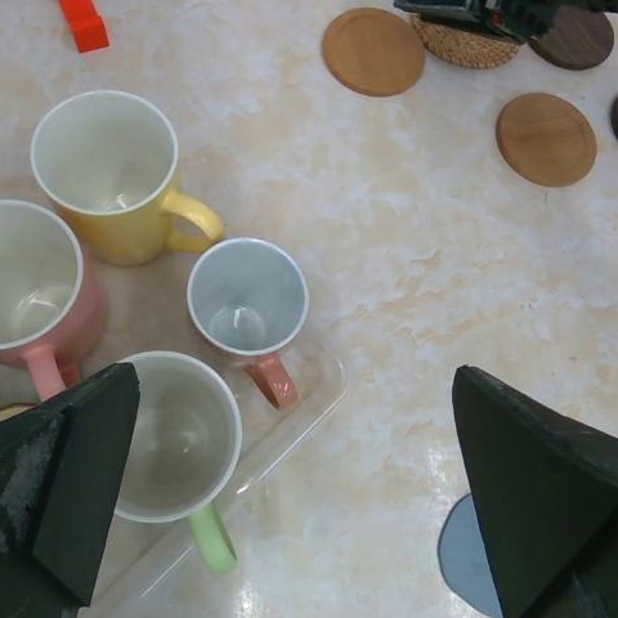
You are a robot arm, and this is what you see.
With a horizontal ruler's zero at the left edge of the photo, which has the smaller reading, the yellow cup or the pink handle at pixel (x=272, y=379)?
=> the yellow cup
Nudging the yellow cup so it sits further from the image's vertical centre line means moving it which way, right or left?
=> left
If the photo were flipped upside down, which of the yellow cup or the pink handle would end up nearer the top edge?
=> the pink handle
